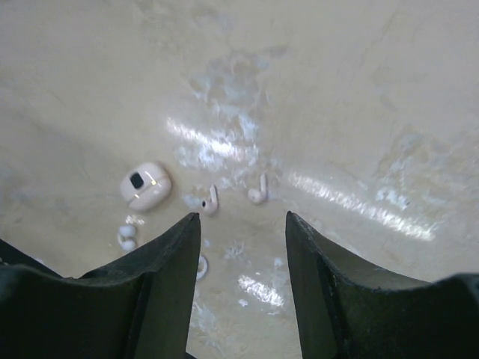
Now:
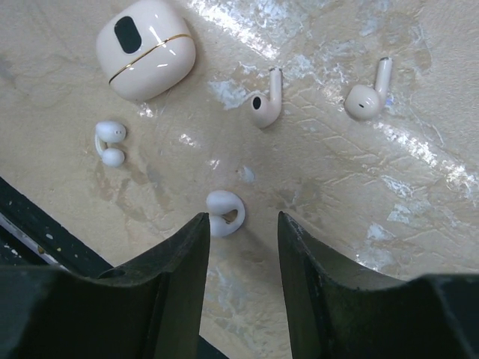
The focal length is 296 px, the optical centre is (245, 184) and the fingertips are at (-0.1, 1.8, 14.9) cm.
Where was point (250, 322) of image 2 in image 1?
[220, 336]
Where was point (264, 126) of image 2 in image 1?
[210, 214]
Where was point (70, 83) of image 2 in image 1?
[102, 208]
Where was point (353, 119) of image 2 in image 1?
[254, 205]
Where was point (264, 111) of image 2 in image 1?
[208, 207]
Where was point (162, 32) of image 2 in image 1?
[154, 177]
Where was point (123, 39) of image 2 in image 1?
[134, 182]
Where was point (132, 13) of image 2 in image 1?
[139, 170]
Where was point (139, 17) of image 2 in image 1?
[142, 172]
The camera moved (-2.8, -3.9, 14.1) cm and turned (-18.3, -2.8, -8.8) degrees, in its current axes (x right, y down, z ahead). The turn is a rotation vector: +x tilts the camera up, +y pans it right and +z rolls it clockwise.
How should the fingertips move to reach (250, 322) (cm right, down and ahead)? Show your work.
In image 1: (220, 336)
Lens distortion: small
Corrected for the turn = (220, 336) rotated by (18.3, 2.8, 8.8) degrees = (223, 226)
Shift in y = 226 - 322 = -96 px
Pixels from centre = 226 - 184 = 42 px
Depth = (focal length · move down - pixels from centre · move ahead) / shift = (296 · (-3.9) - 42 · 14.1) / (-96) = (-1154.4 - 592.2) / (-96) = -1746.6 / (-96) = 18.2 cm
Right of the camera ≈ 0.3 cm
Down from the camera ≈ 8.6 cm
From the fingertips = (right, down, depth) - fingertips = (0.3, 8.6, 18.2) - (-0.1, 1.8, 14.9) = (0.4, 6.8, 3.3) cm
If I closed now, would that point be between the fingertips? no
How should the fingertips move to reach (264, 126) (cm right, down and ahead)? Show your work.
In image 1: (210, 214)
Lens distortion: small
Corrected for the turn = (210, 214) rotated by (18.3, 2.8, 8.8) degrees = (227, 114)
Shift in x = 227 - 264 = -37 px
Pixels from centre = 227 - 245 = -18 px
Depth = (focal length · move right - pixels from centre · move ahead) / shift = (296 · (-2.8) - (-18) · 14.1) / (-37) = (-828.8 - (-253.8)) / (-37) = -575 / (-37) = 15.5 cm
Right of the camera = (x - centre x) · depth / focal length = (264 - 245) · 15.5 / 296 = 1.0 cm
Down from the camera = (y - centre y) · depth / focal length = (126 - 184) · 15.5 / 296 = -3.0 cm
From the fingertips = (right, down, depth) - fingertips = (1.0, -3.0, 15.5) - (-0.1, 1.8, 14.9) = (1.1, -4.8, 0.6) cm
If I closed now, would that point be between the fingertips? no
